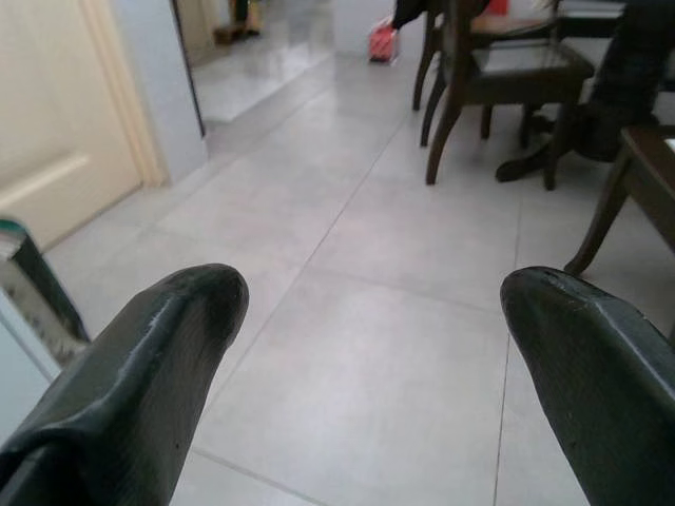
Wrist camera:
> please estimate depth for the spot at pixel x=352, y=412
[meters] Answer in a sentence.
The z-distance from the camera to the spot at pixel x=352, y=412 is 0.848 m.
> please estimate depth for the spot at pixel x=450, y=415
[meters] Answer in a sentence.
The z-distance from the camera to the spot at pixel x=450, y=415 is 0.838 m.
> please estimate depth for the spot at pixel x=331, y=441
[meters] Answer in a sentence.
The z-distance from the camera to the spot at pixel x=331, y=441 is 0.807 m.
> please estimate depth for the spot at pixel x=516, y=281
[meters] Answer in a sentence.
The z-distance from the camera to the spot at pixel x=516, y=281 is 0.100 m.
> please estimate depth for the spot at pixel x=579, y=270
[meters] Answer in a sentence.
The z-distance from the camera to the spot at pixel x=579, y=270 is 1.092 m.
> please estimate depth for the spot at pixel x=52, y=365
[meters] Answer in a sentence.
The z-distance from the camera to the spot at pixel x=52, y=365 is 0.659 m.
